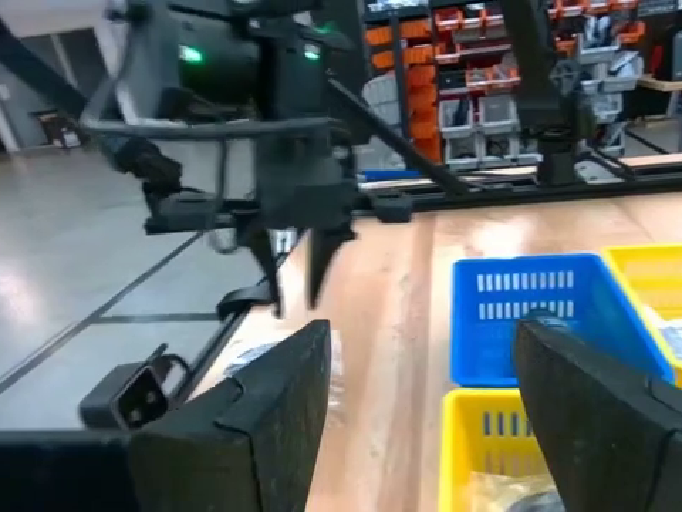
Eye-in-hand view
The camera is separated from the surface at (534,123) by 584 mm.
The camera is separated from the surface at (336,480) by 270 mm.
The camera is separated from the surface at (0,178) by 5518 mm.
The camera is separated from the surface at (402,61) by 2471 mm.
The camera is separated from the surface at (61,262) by 3174 mm.
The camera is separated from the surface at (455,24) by 2227 mm.
